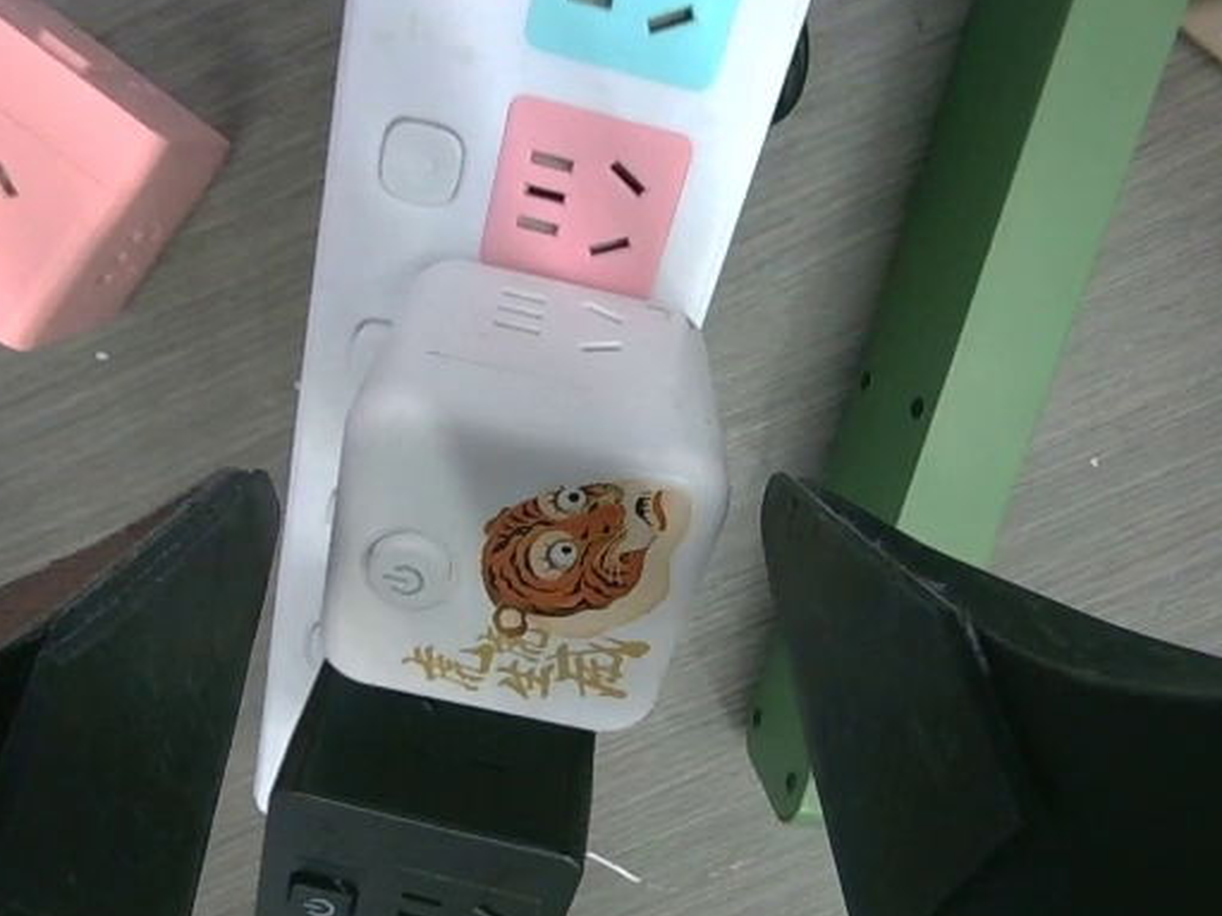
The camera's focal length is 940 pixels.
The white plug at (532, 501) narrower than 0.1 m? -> yes
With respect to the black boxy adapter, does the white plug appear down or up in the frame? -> up
